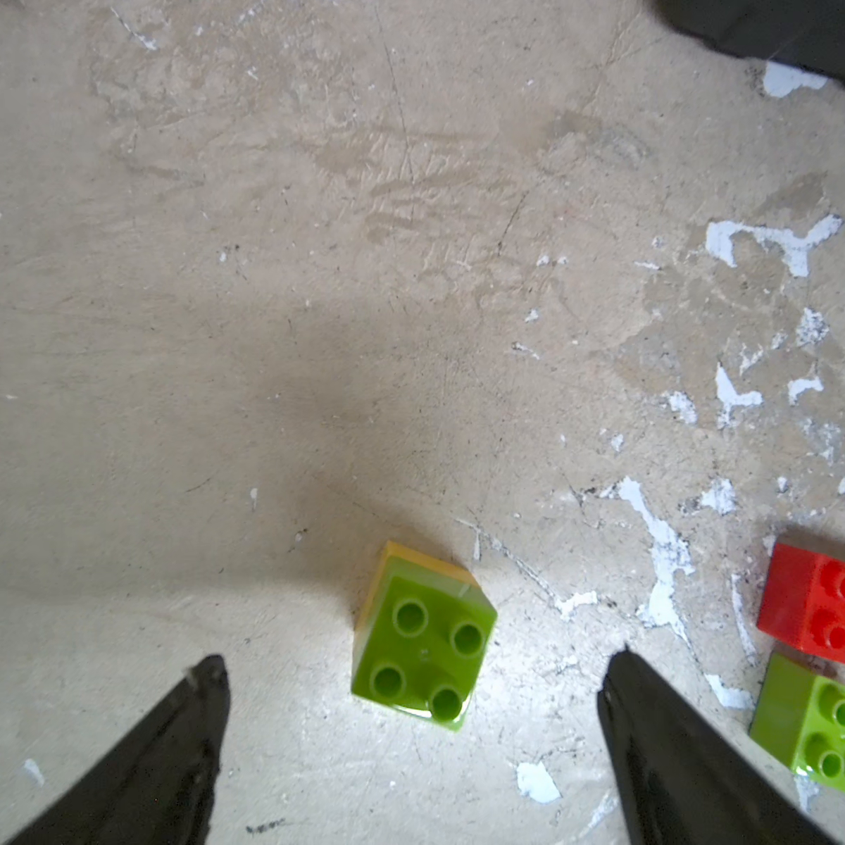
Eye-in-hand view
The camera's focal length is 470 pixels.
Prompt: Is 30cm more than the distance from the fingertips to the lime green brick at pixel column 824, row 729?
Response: yep

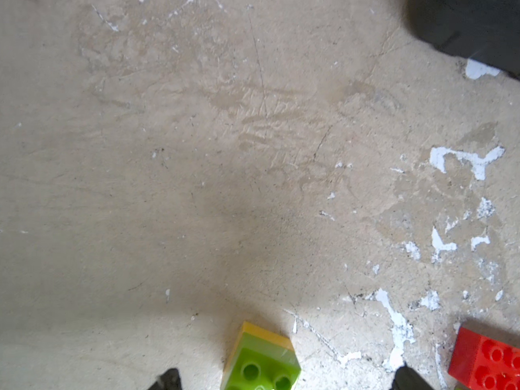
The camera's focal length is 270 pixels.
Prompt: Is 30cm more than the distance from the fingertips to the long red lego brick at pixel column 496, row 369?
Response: yep

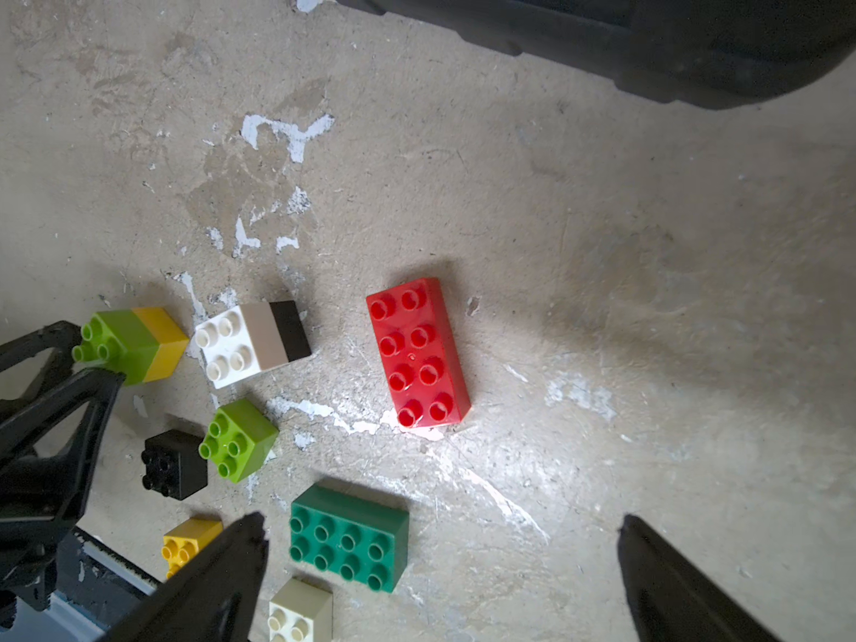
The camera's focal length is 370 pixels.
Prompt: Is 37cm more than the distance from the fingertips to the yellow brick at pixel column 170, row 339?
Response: yep

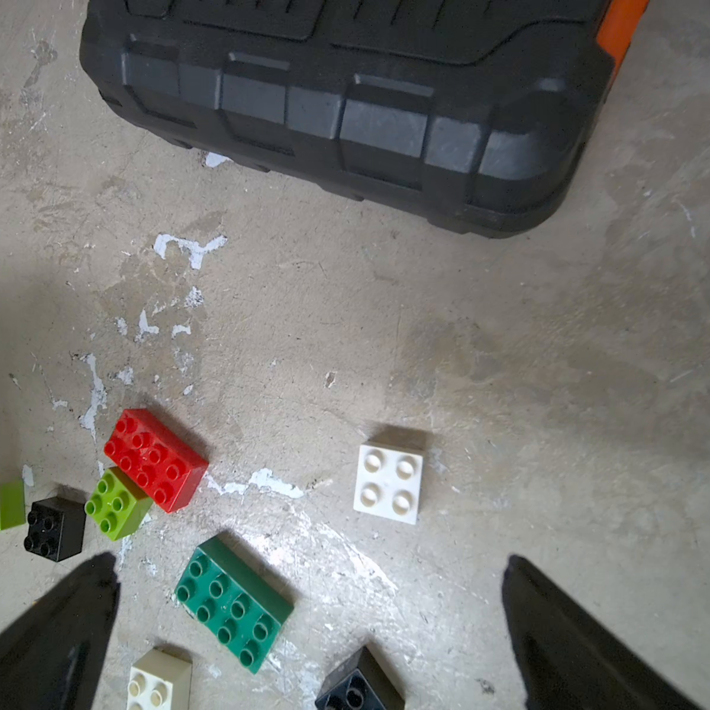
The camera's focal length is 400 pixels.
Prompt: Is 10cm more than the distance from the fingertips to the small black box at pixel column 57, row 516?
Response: nope

